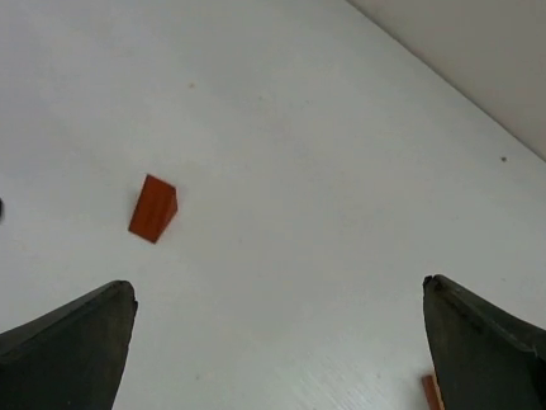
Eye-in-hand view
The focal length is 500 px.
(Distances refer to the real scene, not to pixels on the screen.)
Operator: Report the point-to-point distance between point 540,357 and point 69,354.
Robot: Roughly 9.3 cm
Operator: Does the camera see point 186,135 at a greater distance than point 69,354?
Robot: Yes
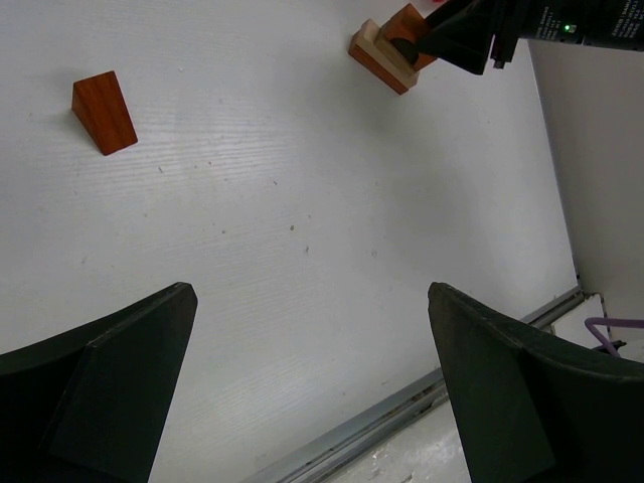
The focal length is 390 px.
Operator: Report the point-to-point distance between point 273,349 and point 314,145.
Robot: Roughly 21.1 cm
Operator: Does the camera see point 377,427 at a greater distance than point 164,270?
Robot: Yes
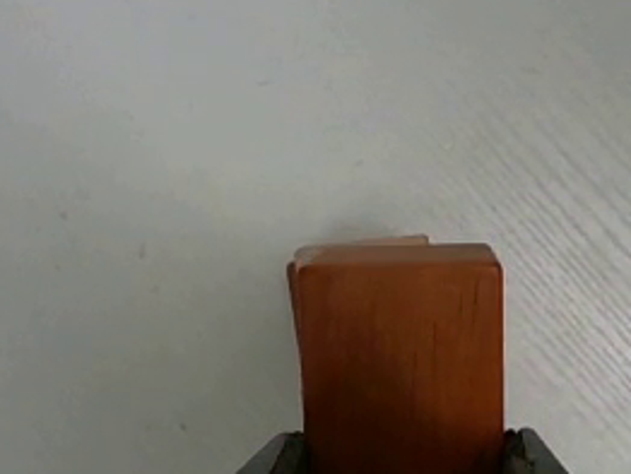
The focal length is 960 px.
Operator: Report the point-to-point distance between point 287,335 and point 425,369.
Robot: Roughly 10.5 cm
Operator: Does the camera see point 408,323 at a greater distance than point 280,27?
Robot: No
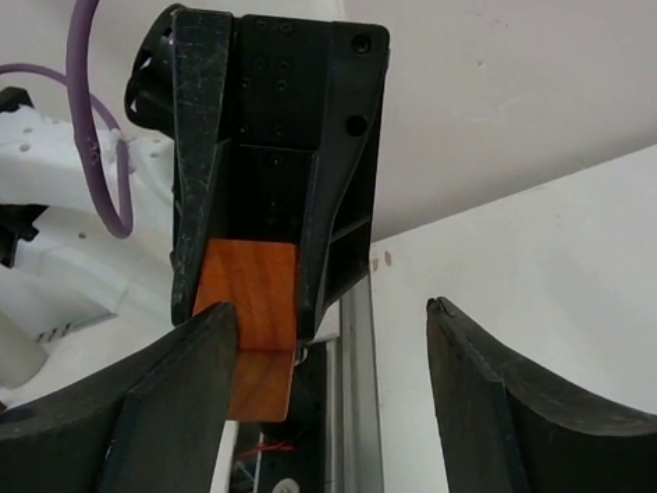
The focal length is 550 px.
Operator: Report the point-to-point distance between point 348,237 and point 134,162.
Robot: Roughly 22.6 cm
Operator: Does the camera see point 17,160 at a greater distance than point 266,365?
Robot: Yes
